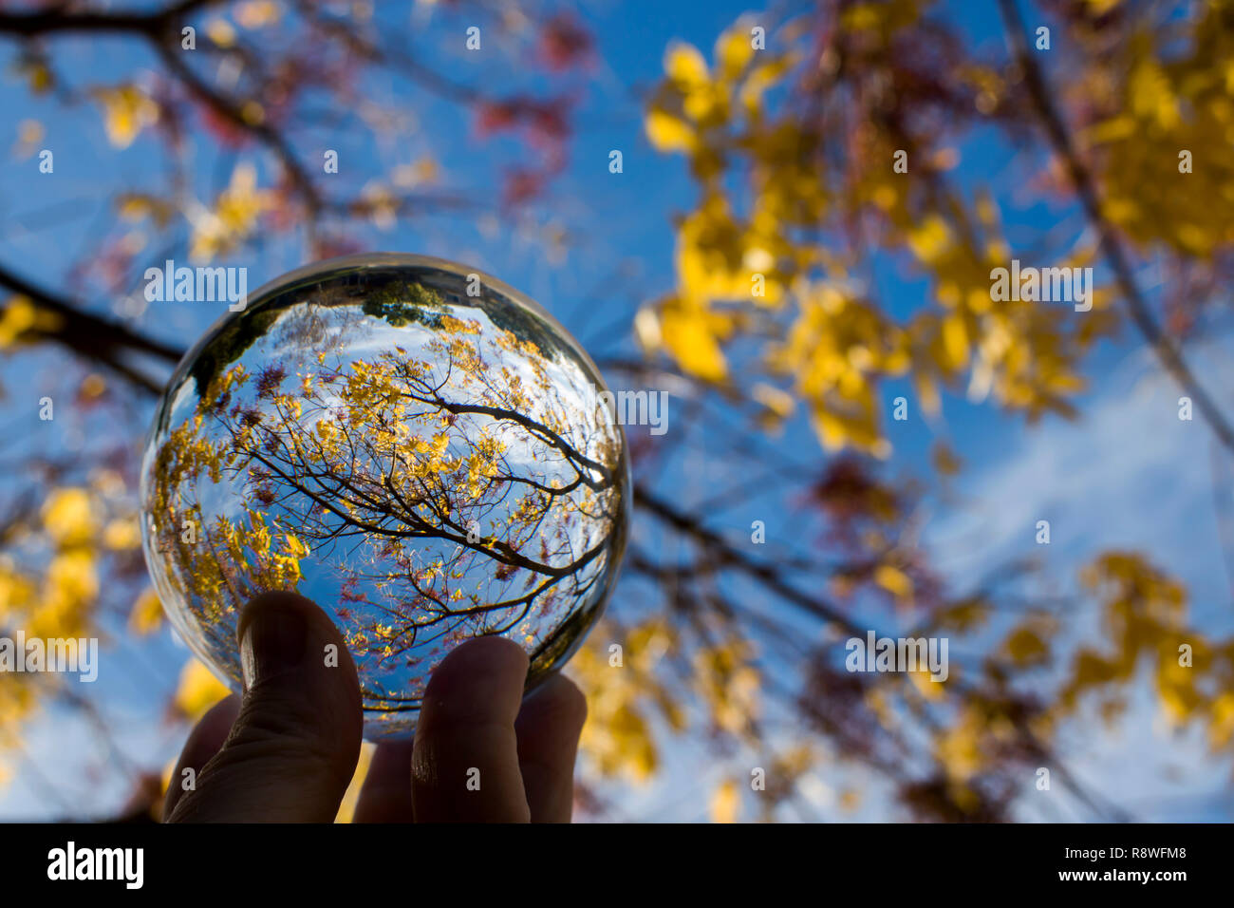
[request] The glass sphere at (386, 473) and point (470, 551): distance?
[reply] My estimate is 1.8 centimetres.
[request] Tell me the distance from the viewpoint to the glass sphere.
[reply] 13.8 centimetres from the camera.
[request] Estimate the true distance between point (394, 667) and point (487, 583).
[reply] They're about 2.4 centimetres apart.
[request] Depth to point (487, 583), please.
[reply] Its depth is about 14.5 centimetres.
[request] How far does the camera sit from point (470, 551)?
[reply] About 14.2 centimetres from the camera.
